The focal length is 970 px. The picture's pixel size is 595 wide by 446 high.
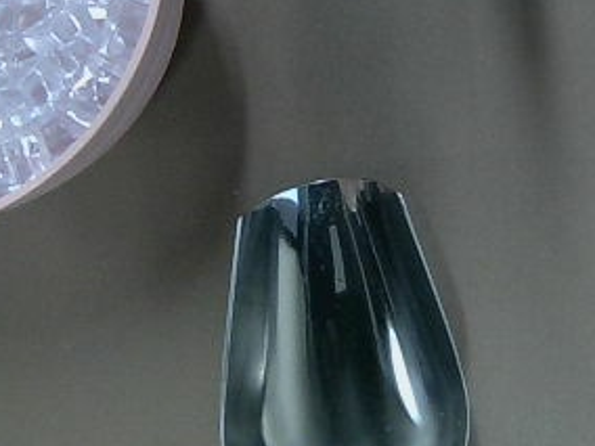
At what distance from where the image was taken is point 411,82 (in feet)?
1.36

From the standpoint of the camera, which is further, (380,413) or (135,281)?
(135,281)

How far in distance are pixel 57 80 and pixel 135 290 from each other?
10.2 centimetres

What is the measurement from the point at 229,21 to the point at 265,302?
12.6 centimetres

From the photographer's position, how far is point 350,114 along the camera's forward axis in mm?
420

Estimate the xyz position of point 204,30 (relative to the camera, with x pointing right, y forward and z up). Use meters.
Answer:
(-0.041, 0.436, 0.086)

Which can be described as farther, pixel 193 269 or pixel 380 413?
pixel 193 269

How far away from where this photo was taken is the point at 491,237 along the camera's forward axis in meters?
0.41

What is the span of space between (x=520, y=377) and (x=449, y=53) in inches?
5.56

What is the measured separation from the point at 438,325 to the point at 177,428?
12.8 cm

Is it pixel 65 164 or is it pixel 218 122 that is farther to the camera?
pixel 218 122

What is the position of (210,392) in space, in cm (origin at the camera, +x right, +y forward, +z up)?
(-3.6, 43.4, -7.3)

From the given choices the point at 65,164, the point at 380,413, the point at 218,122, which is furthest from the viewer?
the point at 218,122

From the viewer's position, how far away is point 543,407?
39.9cm

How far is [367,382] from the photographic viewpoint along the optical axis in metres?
0.39

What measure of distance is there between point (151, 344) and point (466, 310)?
13.8 centimetres

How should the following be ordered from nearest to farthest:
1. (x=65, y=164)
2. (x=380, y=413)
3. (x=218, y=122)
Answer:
(x=65, y=164) < (x=380, y=413) < (x=218, y=122)

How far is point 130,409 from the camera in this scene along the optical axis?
1.450 feet

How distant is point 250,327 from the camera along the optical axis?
401 millimetres

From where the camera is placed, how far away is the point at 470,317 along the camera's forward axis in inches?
16.02

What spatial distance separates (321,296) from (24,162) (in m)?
0.12

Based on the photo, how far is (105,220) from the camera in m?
0.45

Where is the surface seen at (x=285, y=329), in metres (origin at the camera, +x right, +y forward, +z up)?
(-0.004, 0.399, -0.043)
